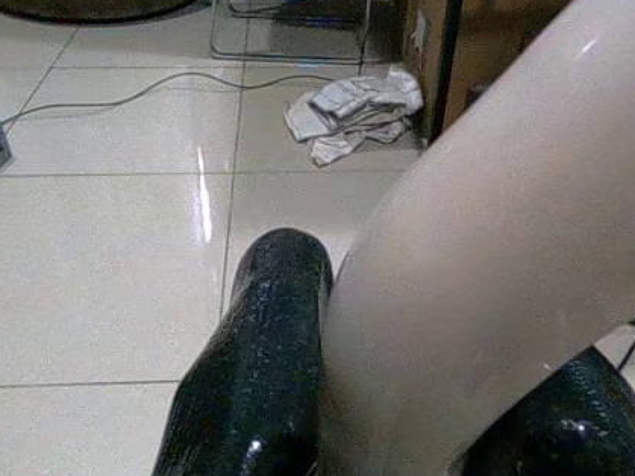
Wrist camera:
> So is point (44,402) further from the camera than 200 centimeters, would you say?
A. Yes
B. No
B. No
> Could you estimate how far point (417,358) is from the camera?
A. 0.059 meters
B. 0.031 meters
A. 0.059 meters
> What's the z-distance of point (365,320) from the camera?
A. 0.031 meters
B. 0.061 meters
B. 0.061 meters
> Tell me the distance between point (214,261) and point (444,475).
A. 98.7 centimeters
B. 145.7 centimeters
A. 98.7 centimeters
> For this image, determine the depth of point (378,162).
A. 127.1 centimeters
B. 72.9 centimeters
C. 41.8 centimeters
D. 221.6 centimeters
A. 127.1 centimeters
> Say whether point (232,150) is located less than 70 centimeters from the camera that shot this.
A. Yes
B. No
B. No
